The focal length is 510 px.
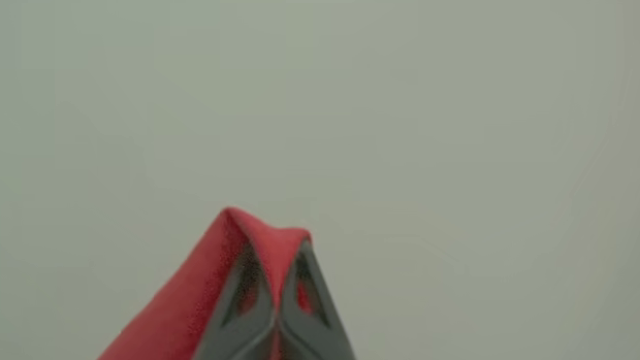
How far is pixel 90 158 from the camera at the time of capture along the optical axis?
44.9cm

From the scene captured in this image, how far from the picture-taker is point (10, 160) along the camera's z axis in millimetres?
424

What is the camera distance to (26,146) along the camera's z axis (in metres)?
0.427

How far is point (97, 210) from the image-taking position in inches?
17.93

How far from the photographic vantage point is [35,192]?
1.429ft
